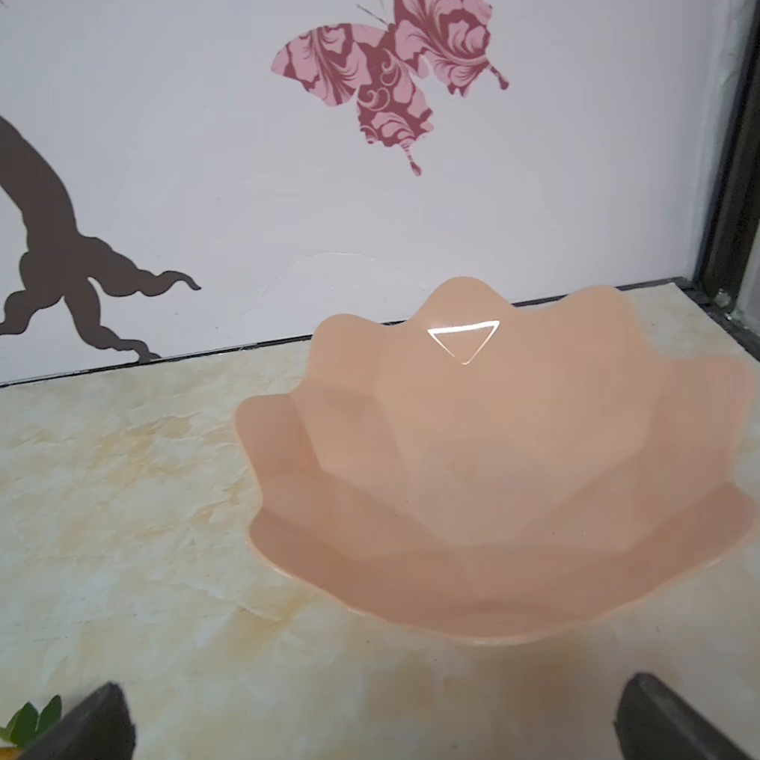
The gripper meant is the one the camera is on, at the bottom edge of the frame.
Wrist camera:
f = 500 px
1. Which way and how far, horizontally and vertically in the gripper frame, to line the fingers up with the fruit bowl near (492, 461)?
It's 72 mm to the right and 78 mm down in the gripper's frame.
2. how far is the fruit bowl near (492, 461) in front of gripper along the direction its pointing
Looks like 223 mm.
